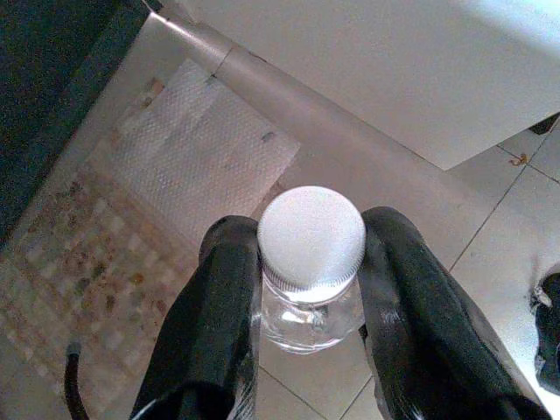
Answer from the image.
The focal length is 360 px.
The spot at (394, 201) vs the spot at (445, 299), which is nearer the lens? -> the spot at (445, 299)
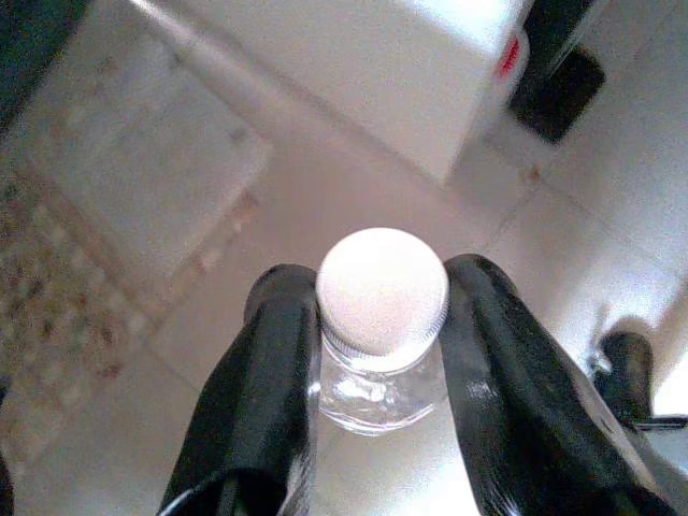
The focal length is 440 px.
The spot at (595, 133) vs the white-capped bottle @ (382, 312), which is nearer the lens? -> the white-capped bottle @ (382, 312)
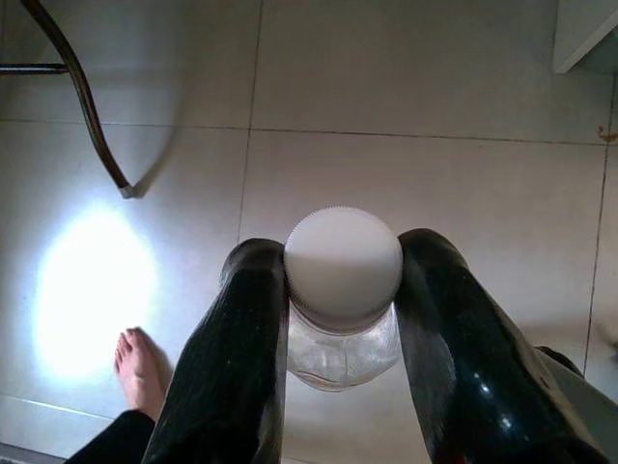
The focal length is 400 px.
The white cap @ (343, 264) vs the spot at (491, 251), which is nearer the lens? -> the white cap @ (343, 264)
